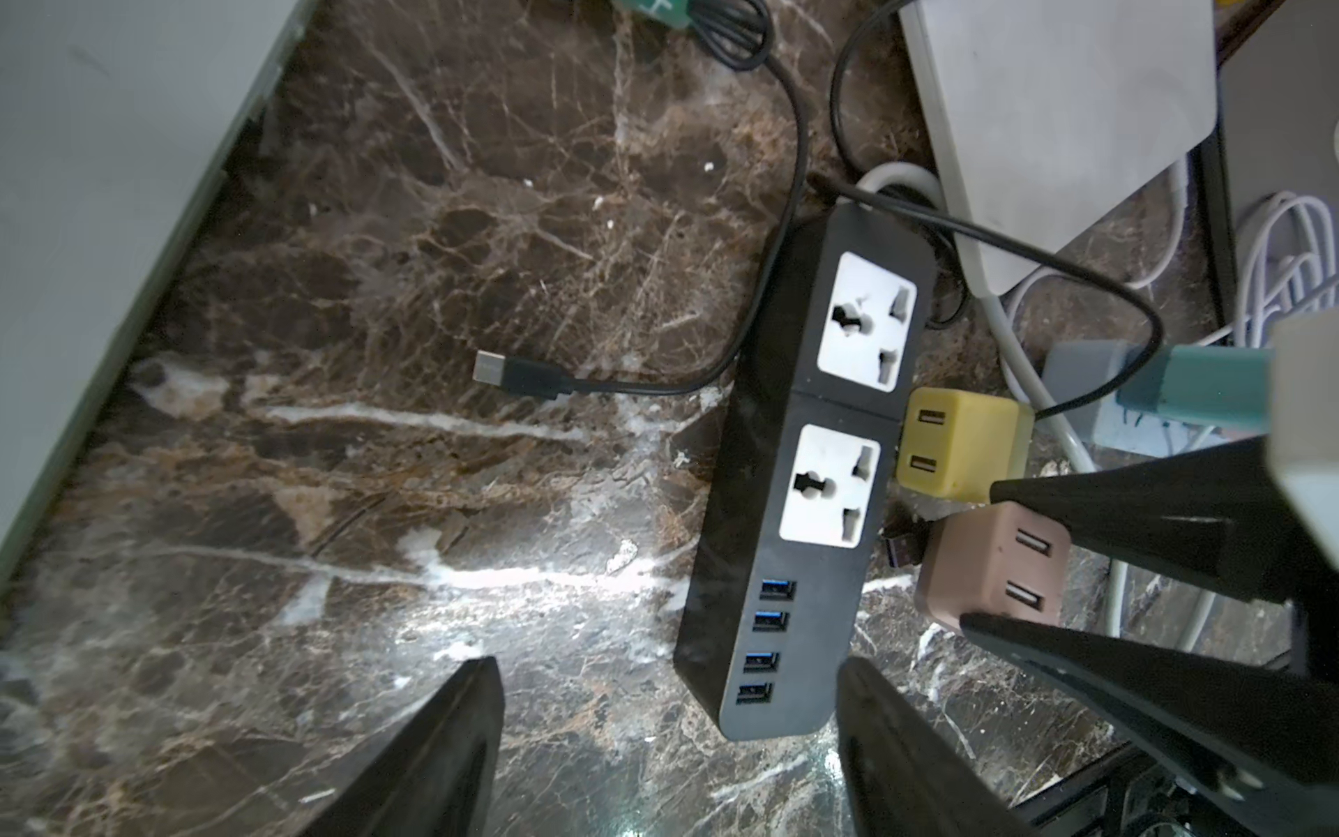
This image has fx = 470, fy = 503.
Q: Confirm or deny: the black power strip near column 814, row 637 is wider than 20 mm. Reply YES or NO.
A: YES.
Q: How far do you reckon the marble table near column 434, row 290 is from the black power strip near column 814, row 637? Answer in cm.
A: 15.0
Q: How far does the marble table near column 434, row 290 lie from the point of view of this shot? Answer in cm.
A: 12.4
